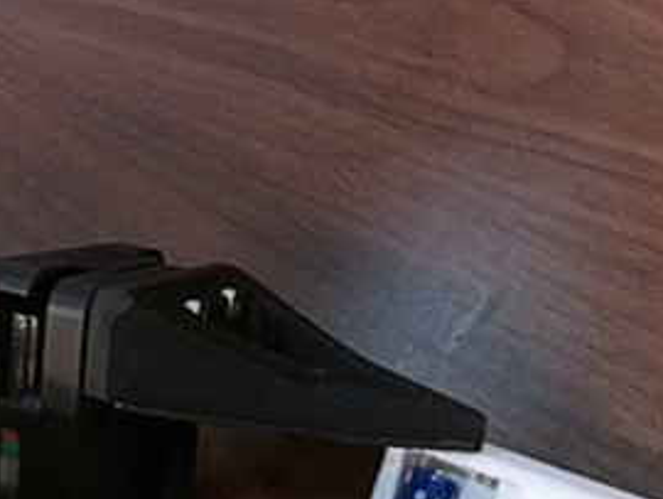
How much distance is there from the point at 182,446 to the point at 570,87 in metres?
0.150

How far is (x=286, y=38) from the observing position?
303mm

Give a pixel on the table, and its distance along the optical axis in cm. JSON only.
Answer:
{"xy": [649, 15], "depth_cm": 23.8}

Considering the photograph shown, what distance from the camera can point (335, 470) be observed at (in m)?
0.222

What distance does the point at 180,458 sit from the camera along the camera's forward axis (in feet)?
0.685

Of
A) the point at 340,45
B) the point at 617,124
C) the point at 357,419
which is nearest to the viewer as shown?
the point at 357,419

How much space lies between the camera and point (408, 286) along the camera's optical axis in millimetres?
235

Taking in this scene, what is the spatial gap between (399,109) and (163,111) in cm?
10.2

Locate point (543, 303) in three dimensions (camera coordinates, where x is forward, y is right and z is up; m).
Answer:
(0.215, 0.056, -0.014)

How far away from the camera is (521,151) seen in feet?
0.779

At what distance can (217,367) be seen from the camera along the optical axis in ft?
0.501

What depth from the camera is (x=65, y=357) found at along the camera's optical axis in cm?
15.2

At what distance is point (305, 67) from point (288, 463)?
0.139m

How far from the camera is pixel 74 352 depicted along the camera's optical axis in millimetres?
151

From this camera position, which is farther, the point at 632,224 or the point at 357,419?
the point at 632,224

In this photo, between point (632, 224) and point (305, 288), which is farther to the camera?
point (305, 288)

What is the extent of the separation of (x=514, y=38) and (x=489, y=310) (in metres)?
0.093

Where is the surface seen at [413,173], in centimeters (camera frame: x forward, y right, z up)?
(25.1, 2.5, 2.3)
